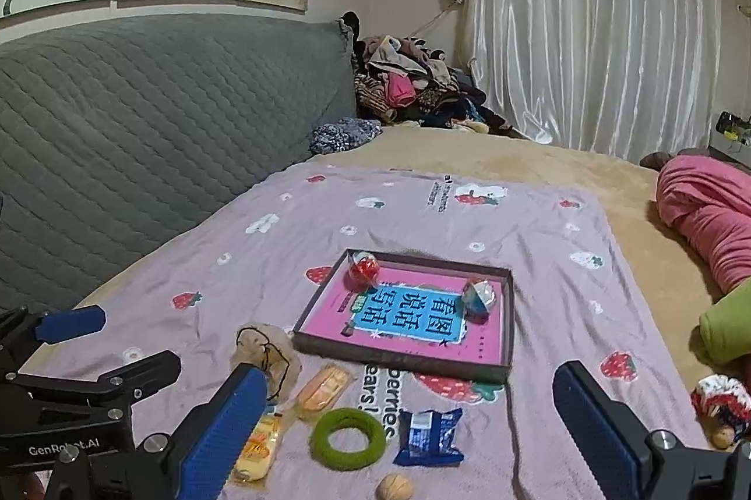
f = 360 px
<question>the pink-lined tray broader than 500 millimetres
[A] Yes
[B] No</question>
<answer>[B]</answer>
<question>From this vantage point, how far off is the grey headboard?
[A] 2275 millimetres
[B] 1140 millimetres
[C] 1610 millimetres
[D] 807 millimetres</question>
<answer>[D]</answer>
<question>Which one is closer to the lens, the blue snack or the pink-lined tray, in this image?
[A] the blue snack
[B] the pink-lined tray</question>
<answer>[A]</answer>
